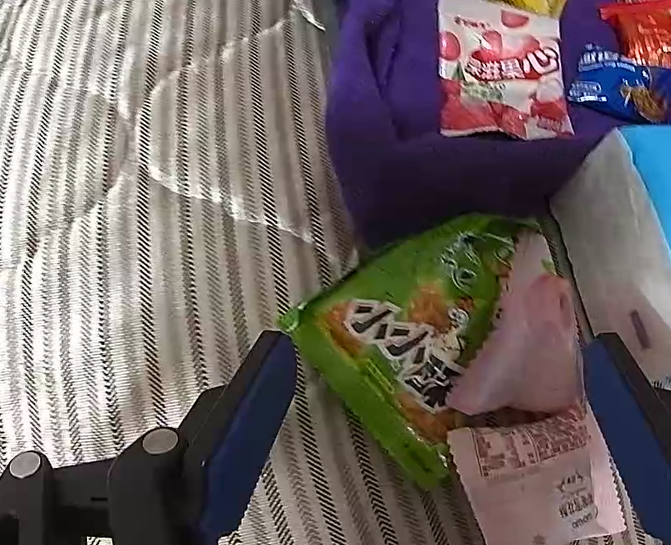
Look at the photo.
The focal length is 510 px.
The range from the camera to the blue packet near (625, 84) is 20.7 cm.
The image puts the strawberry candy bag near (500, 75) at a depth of 20.2 cm.
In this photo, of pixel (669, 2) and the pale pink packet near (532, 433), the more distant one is pixel (669, 2).
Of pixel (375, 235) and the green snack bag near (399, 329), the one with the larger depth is pixel (375, 235).
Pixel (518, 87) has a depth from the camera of 19.2 cm.
